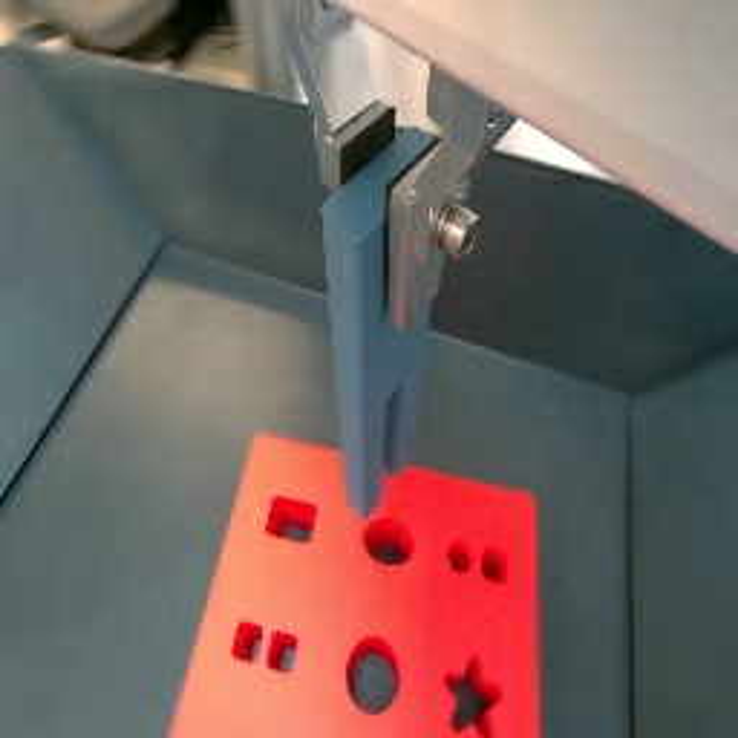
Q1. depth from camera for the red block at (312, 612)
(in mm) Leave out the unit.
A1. 314

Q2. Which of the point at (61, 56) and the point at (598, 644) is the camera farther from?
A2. point at (61, 56)

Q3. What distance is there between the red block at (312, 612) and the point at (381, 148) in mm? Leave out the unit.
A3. 258

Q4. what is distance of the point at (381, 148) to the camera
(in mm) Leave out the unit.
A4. 130

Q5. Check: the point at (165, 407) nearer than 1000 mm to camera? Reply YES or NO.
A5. YES.

